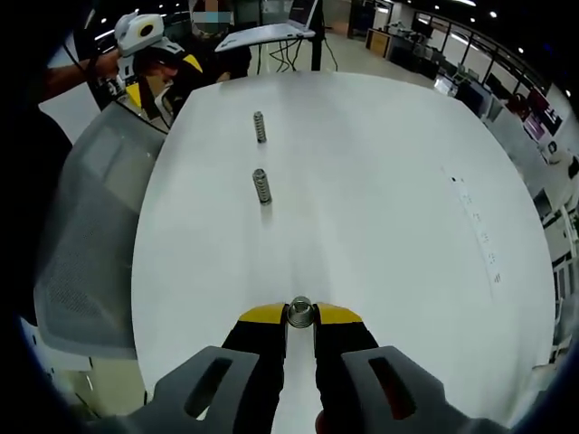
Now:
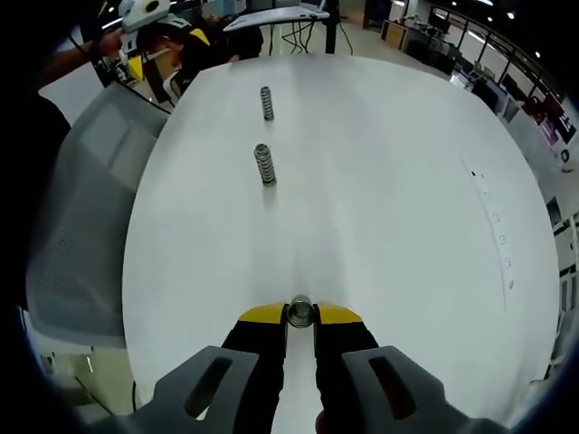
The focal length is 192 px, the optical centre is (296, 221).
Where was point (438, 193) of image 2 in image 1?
[420, 201]
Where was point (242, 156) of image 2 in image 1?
[236, 175]
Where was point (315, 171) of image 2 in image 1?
[305, 188]
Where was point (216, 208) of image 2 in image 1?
[217, 225]
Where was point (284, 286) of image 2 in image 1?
[282, 292]
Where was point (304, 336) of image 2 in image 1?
[304, 336]
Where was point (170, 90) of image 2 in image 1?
[161, 107]
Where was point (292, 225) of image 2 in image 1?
[287, 238]
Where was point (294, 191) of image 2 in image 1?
[287, 207]
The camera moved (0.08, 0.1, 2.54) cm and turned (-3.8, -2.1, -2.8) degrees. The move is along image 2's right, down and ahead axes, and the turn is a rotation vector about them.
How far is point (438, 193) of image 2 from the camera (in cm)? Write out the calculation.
In image 1: (420, 201)
Lens distortion: too large to triangulate
Depth: about 21.6 cm
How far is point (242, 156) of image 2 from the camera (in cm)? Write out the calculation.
In image 1: (236, 175)
Lens distortion: small
Without the rotation = (236, 175) rotated by (3.8, 2.1, 2.8) degrees = (245, 159)
Disparity in x = 245 - 242 = 3 px, too small to triangulate
Depth: about 24.0 cm
